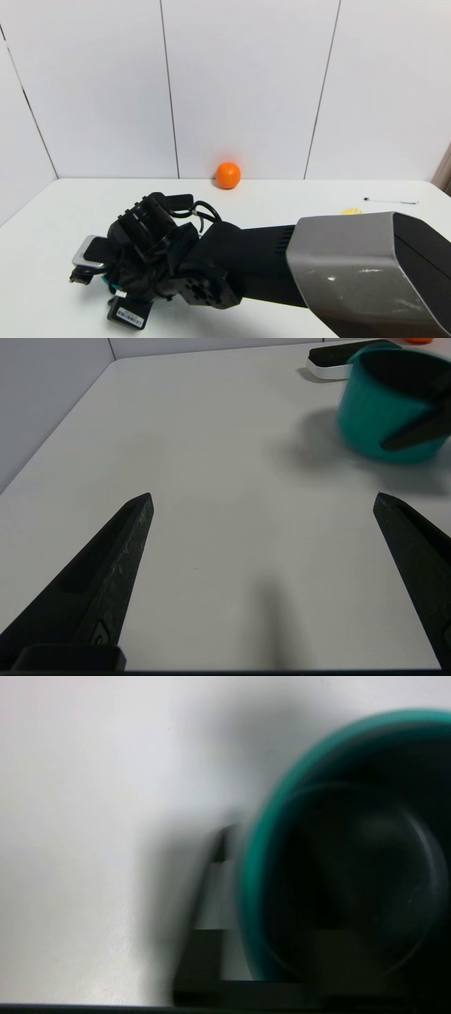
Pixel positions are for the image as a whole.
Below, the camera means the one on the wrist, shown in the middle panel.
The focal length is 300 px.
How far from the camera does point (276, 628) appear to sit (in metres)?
0.21

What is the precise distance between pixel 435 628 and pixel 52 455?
40.6 cm

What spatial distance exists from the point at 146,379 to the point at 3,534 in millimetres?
334

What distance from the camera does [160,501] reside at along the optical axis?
302 millimetres

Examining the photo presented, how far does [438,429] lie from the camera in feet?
0.76

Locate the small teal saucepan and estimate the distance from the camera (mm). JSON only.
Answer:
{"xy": [382, 408], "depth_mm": 262}

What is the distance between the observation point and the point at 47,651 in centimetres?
6.6

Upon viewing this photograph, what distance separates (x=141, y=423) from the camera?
1.342 feet

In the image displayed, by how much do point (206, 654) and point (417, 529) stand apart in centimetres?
15.8

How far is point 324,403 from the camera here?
0.40 m

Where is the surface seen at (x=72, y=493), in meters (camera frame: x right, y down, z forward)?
(-0.161, -0.014, 0.323)

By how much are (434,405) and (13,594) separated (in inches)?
14.53

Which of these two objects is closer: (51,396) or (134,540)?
(134,540)

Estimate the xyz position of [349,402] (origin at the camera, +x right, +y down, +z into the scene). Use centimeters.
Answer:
(12.4, -10.4, 29.5)

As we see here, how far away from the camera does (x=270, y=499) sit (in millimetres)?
289

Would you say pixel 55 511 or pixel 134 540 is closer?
pixel 134 540

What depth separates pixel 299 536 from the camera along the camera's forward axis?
25.7 cm
